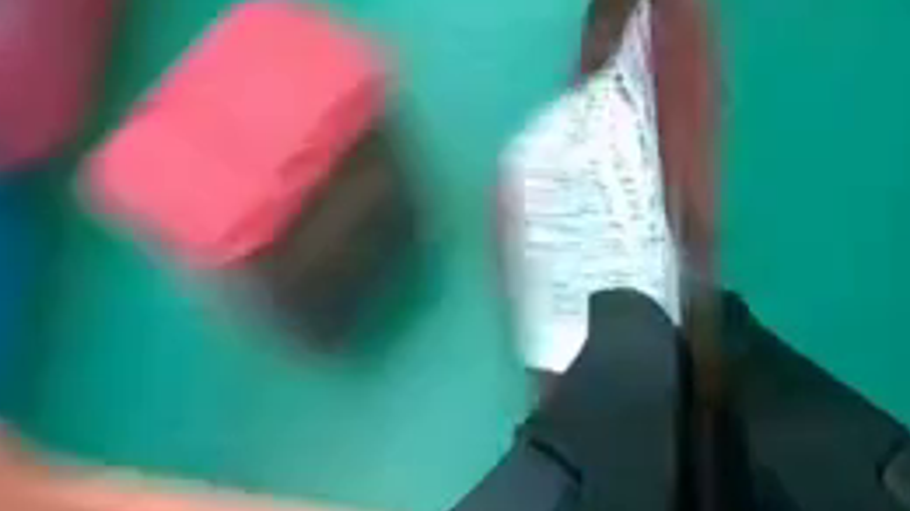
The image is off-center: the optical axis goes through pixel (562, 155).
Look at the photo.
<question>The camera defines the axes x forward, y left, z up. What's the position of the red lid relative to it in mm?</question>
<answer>(270, 84, -2)</answer>
